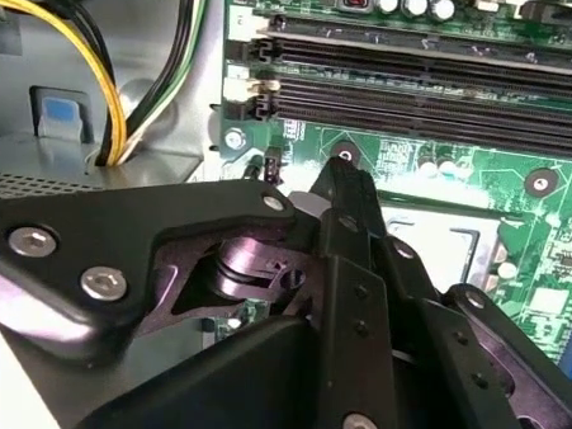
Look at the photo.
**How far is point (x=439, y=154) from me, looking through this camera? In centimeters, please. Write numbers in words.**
Nineteen centimetres

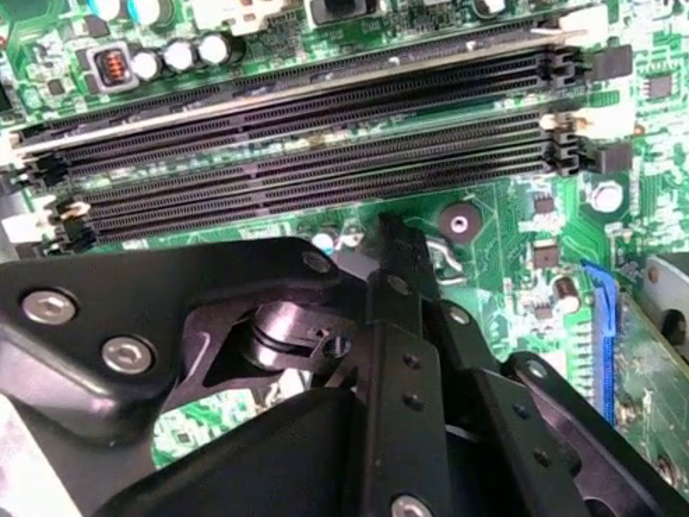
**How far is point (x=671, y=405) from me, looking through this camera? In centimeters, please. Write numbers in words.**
Twelve centimetres

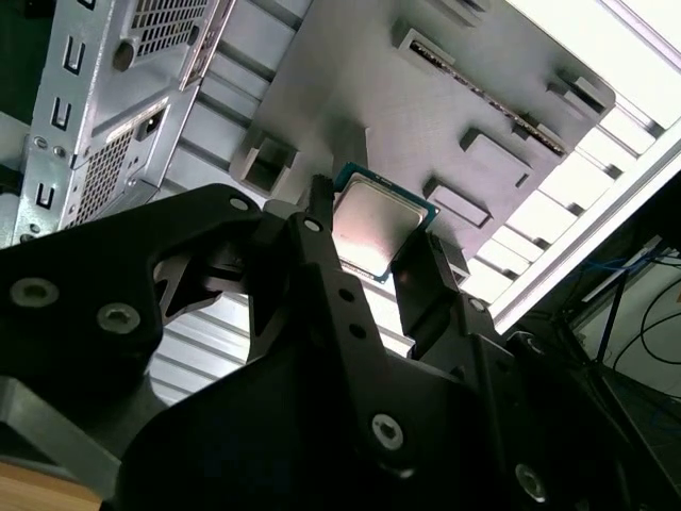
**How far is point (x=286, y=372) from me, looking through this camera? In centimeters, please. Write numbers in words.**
Seven centimetres

